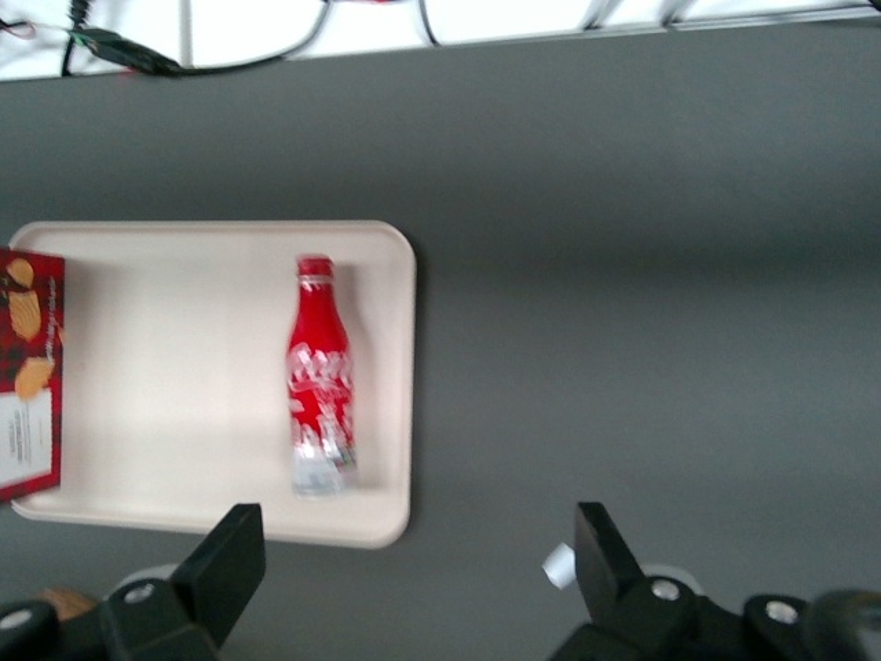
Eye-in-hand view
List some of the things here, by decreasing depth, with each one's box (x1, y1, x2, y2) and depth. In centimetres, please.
- white tray: [11, 222, 416, 548]; 47.6 cm
- red snack box: [0, 248, 65, 501]; 45.7 cm
- red bottle: [286, 255, 357, 497]; 42.1 cm

